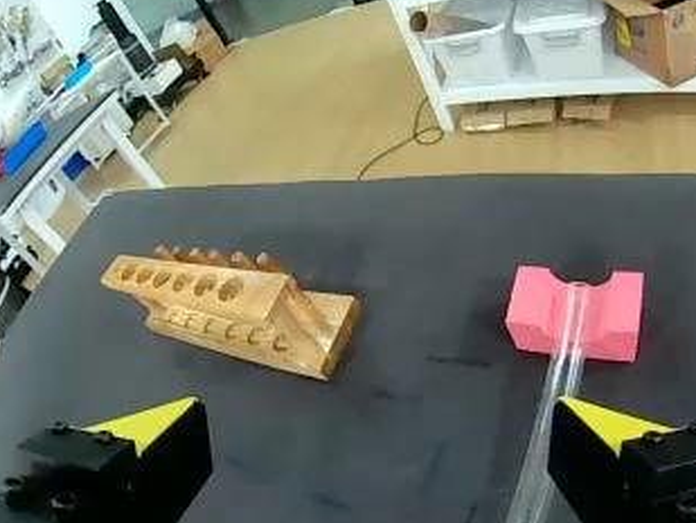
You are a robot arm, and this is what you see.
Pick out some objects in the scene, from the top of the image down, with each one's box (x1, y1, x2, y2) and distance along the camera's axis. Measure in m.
- wooden test tube rack: [101, 246, 360, 379], 0.302 m
- pink foam block: [507, 266, 644, 363], 0.274 m

